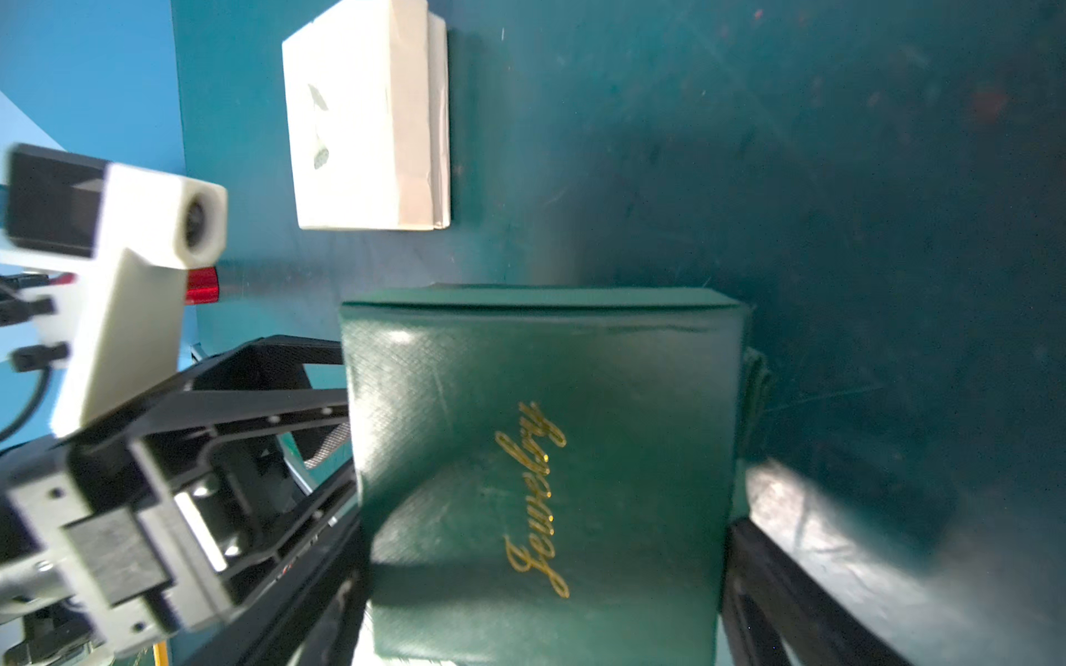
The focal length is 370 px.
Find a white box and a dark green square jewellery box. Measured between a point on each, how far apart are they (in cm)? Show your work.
White box: pixel (364, 61), depth: about 15.2 cm
Dark green square jewellery box: pixel (546, 410), depth: about 7.4 cm
Difference across the image: about 13.5 cm
Depth difference = 15.2 - 7.4 = 7.8 cm
Distance = sqrt(difference across the image^2 + depth difference^2) = sqrt(13.5^2 + 7.8^2) = 15.6 cm
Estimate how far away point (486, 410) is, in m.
0.075
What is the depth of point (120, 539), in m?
0.107
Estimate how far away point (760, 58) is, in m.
0.103
